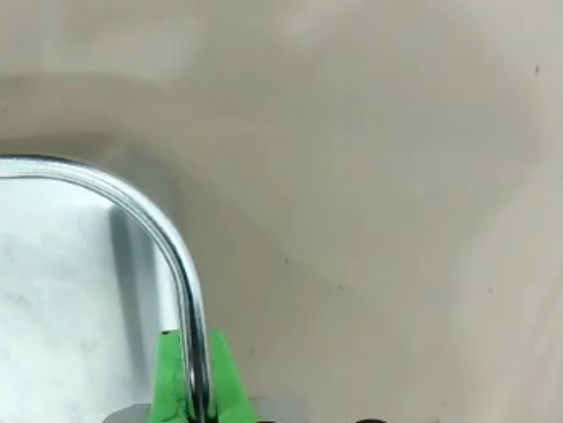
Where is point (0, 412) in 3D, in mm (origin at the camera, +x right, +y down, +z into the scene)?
(-98, 71, 180)

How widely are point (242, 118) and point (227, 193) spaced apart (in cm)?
2.1

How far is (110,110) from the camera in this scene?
148 mm

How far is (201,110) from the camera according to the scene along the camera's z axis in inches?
5.91

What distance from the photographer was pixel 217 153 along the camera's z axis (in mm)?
155

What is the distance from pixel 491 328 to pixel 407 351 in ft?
0.10

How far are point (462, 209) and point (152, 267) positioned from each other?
9.2cm

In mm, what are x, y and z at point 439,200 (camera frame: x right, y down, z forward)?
(46, -4, 165)

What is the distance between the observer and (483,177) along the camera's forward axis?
0.536ft

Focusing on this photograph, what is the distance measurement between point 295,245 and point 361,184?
0.03 m

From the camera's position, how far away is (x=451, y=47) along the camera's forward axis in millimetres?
149

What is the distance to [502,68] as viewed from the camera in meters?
0.15

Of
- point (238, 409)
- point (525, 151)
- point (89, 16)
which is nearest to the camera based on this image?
point (238, 409)

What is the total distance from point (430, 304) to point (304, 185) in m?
0.06

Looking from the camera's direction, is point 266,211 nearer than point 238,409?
No

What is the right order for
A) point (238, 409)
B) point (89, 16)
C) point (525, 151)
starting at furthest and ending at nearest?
point (525, 151), point (89, 16), point (238, 409)

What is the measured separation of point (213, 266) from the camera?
16.7 centimetres

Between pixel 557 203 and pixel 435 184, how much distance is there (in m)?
0.04

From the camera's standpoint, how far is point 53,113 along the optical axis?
14.7cm

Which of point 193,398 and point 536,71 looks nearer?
point 193,398

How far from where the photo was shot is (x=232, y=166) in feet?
0.51

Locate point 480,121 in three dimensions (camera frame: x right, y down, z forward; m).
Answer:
(0.056, -0.025, 0.157)

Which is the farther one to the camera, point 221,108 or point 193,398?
point 221,108
